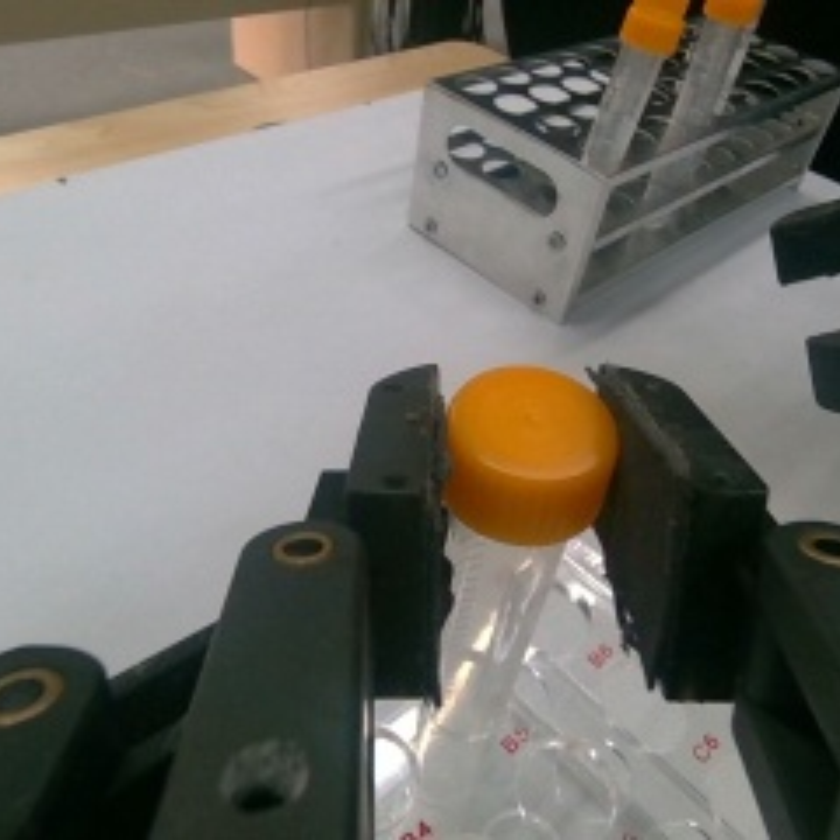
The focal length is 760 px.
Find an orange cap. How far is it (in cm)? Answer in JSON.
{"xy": [530, 428], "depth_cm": 9.4}
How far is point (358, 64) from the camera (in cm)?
58.4
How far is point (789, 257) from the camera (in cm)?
25.9
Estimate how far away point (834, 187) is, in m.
0.483
